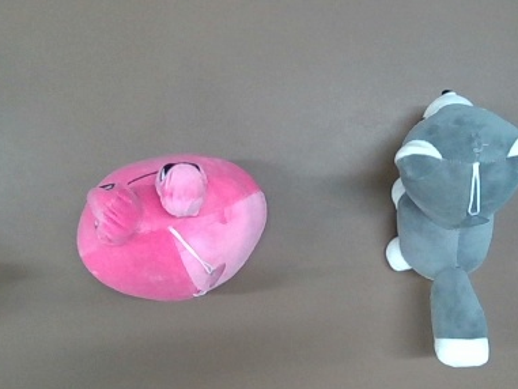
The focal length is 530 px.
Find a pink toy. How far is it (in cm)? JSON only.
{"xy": [170, 225], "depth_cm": 46.0}
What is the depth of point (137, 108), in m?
0.608
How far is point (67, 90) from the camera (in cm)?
60.6
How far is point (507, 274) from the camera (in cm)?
62.6
